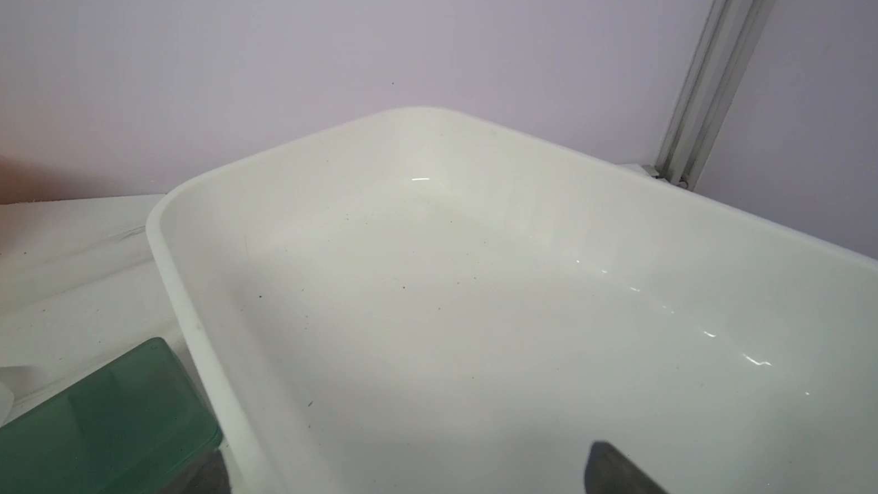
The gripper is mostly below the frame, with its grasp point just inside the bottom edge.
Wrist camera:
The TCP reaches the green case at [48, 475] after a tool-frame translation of 17 centimeters left, 8 centimeters down and 5 centimeters forward.
